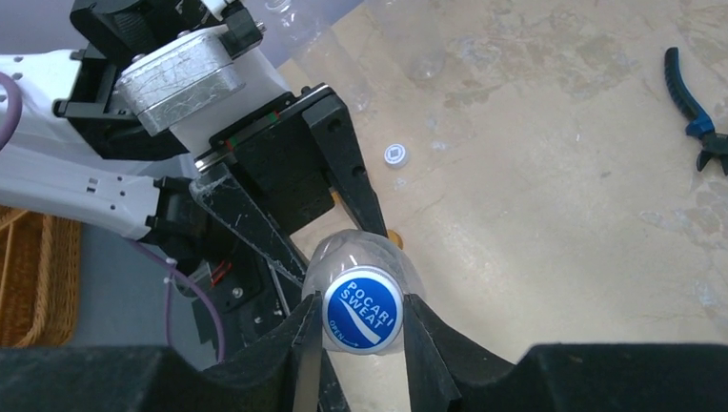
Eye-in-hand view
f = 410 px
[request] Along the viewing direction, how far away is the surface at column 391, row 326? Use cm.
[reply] 14.0cm
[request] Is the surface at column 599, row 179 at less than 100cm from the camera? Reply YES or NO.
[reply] YES
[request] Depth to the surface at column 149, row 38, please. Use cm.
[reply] 21.6cm
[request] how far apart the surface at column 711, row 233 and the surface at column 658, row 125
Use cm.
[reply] 12.3cm
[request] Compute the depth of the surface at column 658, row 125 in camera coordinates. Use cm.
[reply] 42.8cm
